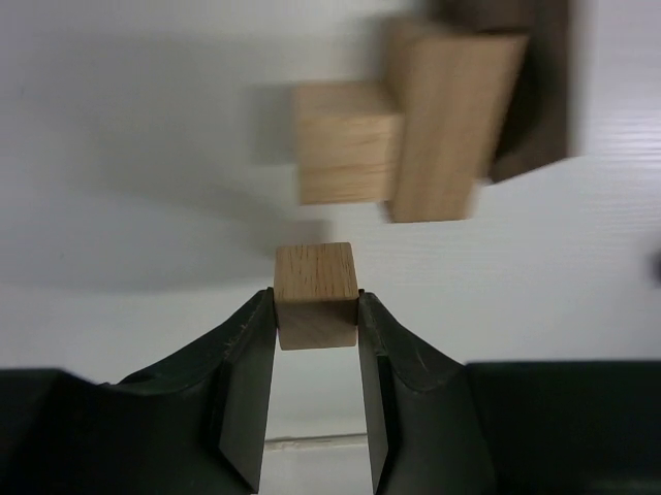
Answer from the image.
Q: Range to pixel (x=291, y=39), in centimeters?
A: I'd estimate 12.4 centimeters.
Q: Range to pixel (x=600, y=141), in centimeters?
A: I'd estimate 16.1 centimeters.
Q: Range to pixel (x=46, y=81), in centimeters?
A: I'd estimate 12.4 centimeters.
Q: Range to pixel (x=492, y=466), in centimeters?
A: I'd estimate 3.5 centimeters.
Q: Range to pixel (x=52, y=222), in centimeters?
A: I'd estimate 15.6 centimeters.
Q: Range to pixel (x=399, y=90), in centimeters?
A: I'd estimate 11.8 centimeters.
